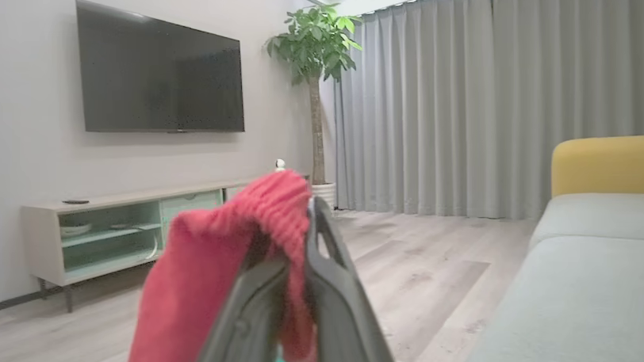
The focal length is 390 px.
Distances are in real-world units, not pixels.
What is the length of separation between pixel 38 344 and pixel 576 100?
12.479 feet

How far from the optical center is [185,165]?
8.899ft

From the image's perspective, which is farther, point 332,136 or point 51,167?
point 332,136

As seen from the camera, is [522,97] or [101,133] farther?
[522,97]

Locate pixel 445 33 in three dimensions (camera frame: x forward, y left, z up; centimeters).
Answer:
(367.1, -112.9, 136.0)

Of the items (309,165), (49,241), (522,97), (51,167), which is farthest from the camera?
(309,165)

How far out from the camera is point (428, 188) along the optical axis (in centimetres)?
387.5

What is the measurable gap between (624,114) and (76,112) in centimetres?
377.1

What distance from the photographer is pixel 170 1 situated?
2572 millimetres

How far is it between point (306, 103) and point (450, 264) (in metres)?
2.219

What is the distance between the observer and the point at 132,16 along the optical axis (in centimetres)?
225.4

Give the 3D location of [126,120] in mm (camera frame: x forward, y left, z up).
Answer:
(2242, 1164, 364)

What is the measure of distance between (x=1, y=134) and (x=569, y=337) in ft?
7.629

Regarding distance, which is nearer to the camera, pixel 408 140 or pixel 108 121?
pixel 108 121

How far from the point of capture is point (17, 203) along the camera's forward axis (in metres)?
1.842

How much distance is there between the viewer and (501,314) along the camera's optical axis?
2.752 feet

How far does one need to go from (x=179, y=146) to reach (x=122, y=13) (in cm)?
89.7

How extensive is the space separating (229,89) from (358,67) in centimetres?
171.6

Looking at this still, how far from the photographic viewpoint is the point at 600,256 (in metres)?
1.118

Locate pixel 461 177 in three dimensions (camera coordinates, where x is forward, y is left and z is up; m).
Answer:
(3.704, -1.283, 0.036)

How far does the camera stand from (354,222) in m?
3.699

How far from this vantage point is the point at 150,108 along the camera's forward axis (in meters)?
2.369

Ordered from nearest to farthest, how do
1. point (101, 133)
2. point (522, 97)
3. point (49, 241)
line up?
point (49, 241) → point (101, 133) → point (522, 97)
